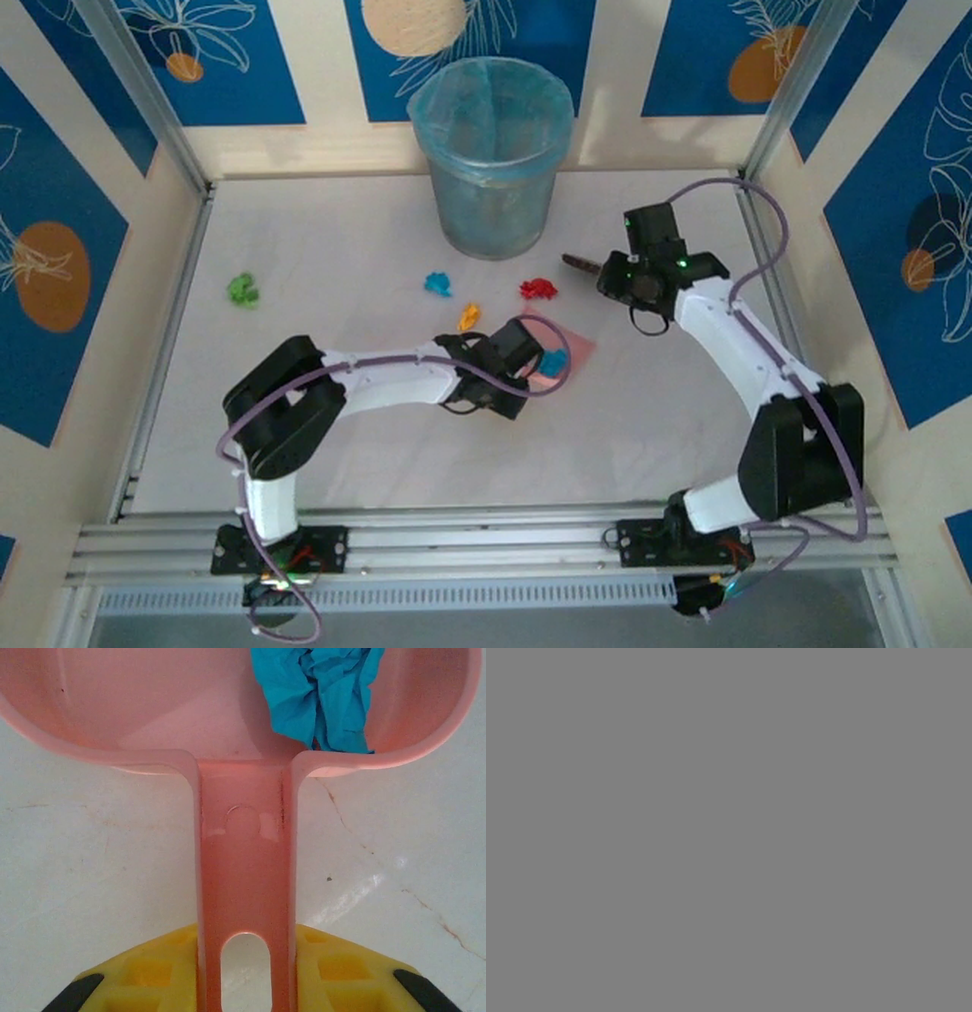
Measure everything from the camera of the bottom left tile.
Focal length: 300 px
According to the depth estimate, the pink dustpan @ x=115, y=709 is 4 inches from the camera.
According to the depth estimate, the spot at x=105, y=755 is 3 inches from the camera.
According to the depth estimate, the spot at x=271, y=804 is 3 inches from the camera.
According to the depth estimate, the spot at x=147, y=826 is 4 inches from the camera.
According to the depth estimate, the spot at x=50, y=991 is 4 inches from the camera.
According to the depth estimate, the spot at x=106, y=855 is 4 inches from the camera.
